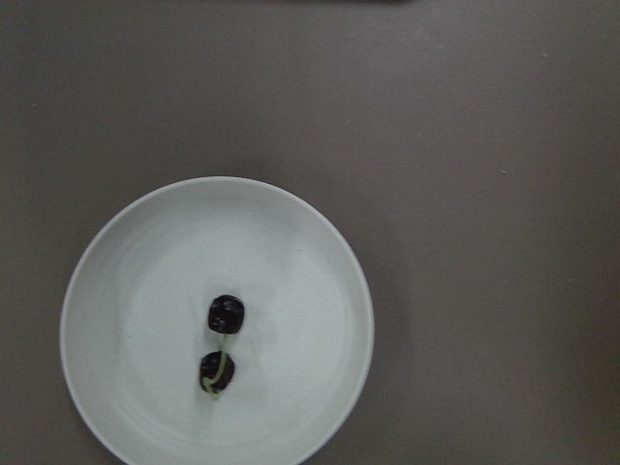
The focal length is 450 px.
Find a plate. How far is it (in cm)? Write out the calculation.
Pixel: (205, 237)
Edges: (61, 321), (373, 321)
Size in pixels = 373 - 61 = 312 px
Actual size ≈ 19.6 cm
Depth = focal length · actual size / size in pixels = 450 · 19.6 / 312 = 28.3 cm
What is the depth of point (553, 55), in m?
0.330
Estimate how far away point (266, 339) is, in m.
0.305
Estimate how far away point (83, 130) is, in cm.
31.5
